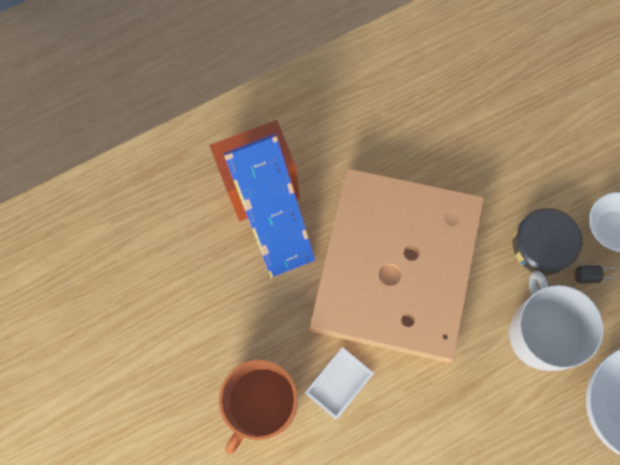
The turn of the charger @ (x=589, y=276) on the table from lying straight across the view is 2°.
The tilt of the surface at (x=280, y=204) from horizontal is 59°.
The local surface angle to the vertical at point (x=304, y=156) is 90°.
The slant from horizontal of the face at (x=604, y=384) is 35°.
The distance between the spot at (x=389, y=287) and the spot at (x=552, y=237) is 224 mm.
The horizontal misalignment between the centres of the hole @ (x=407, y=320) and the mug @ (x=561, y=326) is 182 mm.
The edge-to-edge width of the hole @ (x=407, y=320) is 18 mm.
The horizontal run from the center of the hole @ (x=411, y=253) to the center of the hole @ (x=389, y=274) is 40 mm.
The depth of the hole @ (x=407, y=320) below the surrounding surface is 20 mm.
